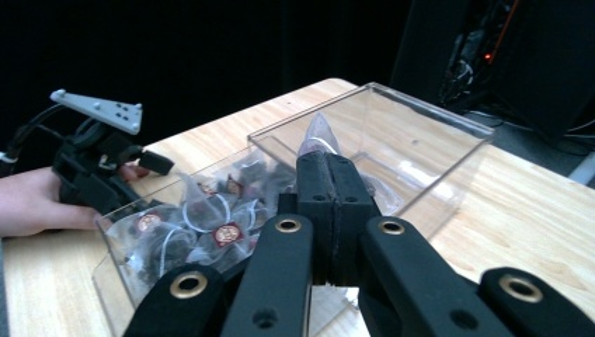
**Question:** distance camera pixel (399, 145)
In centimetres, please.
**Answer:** 39.7 cm

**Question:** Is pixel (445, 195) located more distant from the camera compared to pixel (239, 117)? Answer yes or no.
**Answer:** No

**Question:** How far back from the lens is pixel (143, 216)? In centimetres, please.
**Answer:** 24.2 cm

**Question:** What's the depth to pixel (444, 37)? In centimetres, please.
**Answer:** 133.5 cm

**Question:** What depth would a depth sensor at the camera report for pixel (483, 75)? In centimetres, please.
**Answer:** 176.7 cm

